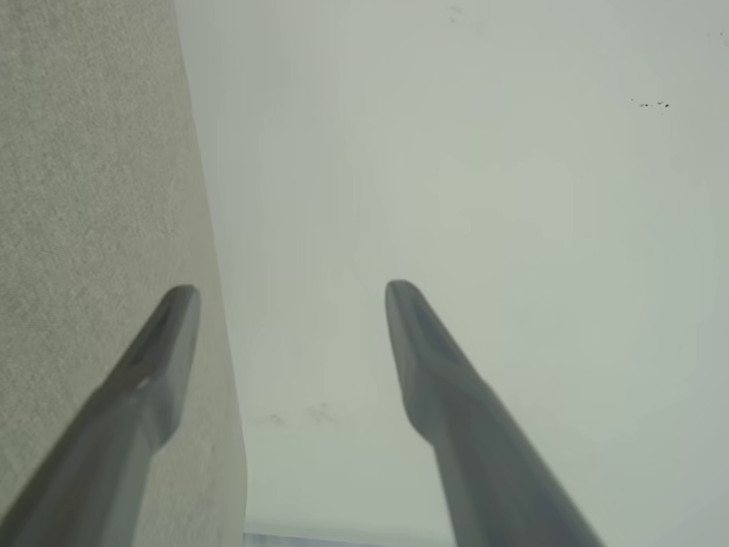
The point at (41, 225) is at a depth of 17.4cm.
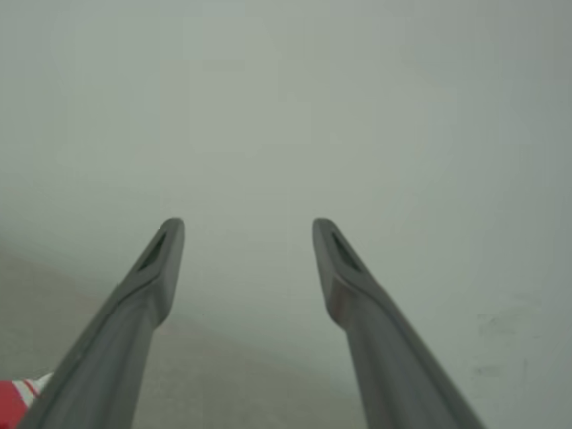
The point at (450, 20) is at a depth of 48.4cm.
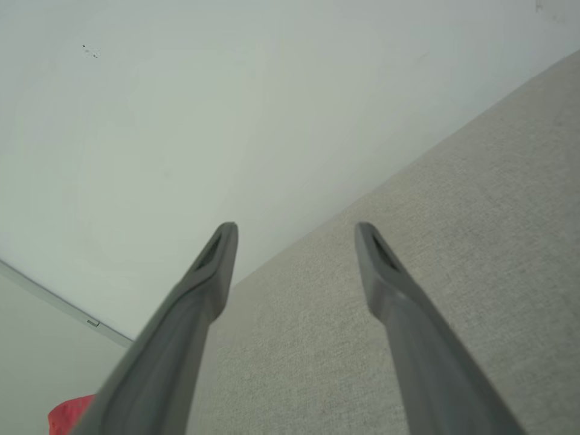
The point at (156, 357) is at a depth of 6.3cm.
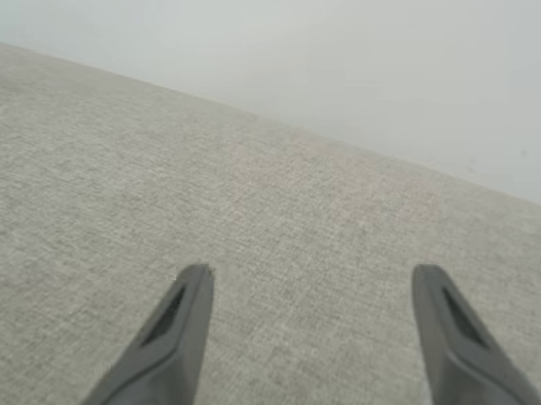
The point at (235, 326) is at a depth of 14.5cm.
